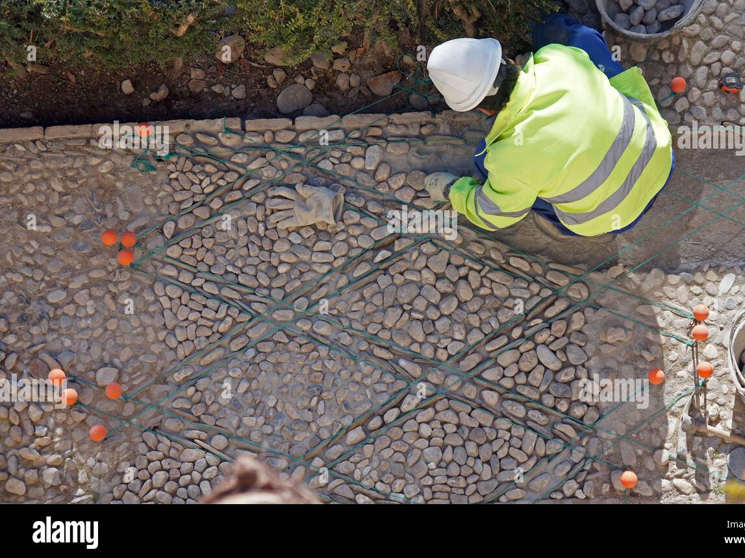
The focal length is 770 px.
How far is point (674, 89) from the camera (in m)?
5.145
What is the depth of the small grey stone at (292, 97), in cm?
536.7
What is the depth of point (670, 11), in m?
5.098
